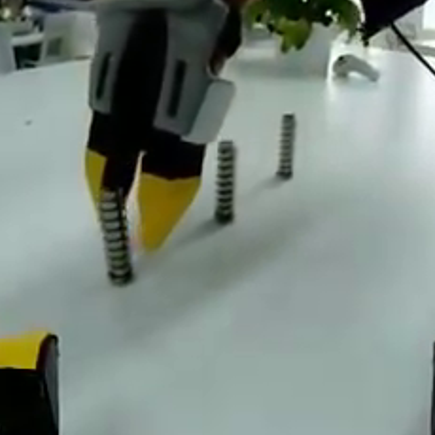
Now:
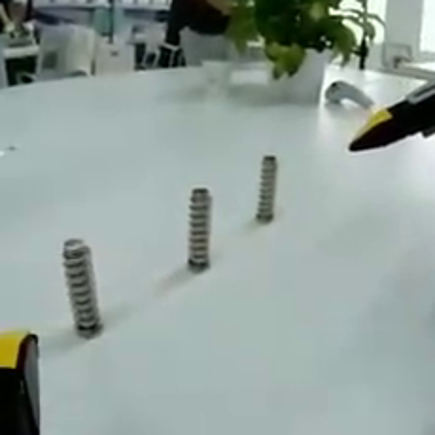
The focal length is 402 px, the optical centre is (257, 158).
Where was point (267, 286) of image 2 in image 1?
[293, 234]
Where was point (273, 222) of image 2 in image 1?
[293, 178]
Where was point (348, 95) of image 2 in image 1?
[356, 68]
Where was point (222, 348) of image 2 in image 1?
[254, 290]
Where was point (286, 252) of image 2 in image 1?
[308, 204]
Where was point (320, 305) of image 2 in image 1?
[345, 249]
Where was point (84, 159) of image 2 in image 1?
hidden
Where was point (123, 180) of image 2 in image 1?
hidden
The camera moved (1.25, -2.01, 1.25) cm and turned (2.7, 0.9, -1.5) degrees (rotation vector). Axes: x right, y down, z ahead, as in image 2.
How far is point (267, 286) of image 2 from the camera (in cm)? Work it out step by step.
Same point in image 1: (293, 234)
Lens distortion: too large to triangulate
Estimated depth ~ 26.3 cm
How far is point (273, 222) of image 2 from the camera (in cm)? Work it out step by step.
Same point in image 1: (293, 178)
Lens distortion: small
Corrected for the turn = (293, 178) rotated by (-2.7, -0.9, 1.5) degrees = (286, 198)
Shift in y = 198 - 222 = -24 px
Pixels from centre = 198 - 158 = 40 px
Depth = (focal length * move down - pixels from centre * move ahead) / shift = (402 * (-2.01) - 40 * 1.25) / (-24) = (-808.02 - 50) / (-24) = -858.02 / (-24) = 35.8 cm
